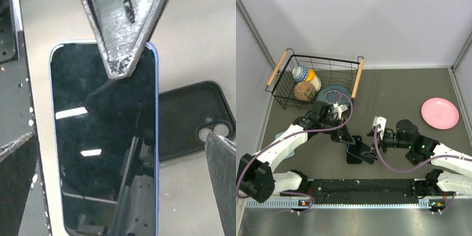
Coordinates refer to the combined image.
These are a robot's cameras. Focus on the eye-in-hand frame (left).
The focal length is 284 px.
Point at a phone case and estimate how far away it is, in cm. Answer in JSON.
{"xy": [193, 118], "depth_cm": 32.4}
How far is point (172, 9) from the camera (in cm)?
38.7
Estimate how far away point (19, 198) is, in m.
0.124
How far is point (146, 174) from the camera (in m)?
0.186
